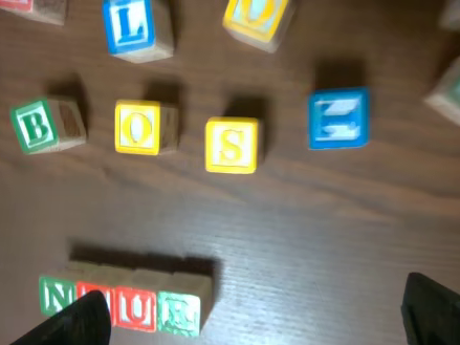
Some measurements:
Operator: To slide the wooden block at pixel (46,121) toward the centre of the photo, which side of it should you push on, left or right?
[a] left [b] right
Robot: a
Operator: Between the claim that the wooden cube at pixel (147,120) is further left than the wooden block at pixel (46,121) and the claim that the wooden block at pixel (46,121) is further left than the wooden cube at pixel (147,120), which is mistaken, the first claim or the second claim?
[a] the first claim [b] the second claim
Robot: a
